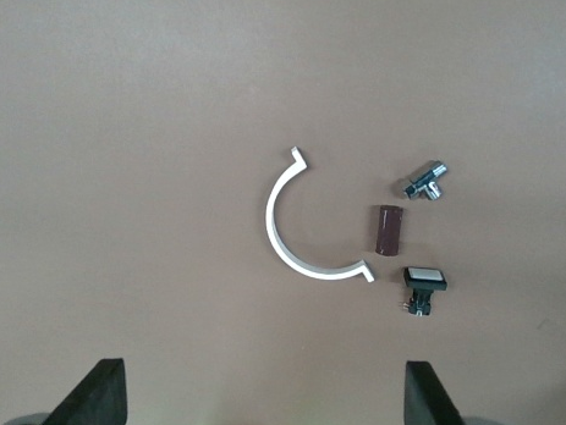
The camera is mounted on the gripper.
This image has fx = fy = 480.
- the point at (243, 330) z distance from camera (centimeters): 66.5
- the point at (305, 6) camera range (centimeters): 56.5
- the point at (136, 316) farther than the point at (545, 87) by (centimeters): 11.0
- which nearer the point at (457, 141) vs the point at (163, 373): point at (457, 141)
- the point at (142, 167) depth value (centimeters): 62.4
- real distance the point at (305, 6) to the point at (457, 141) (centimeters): 25.0
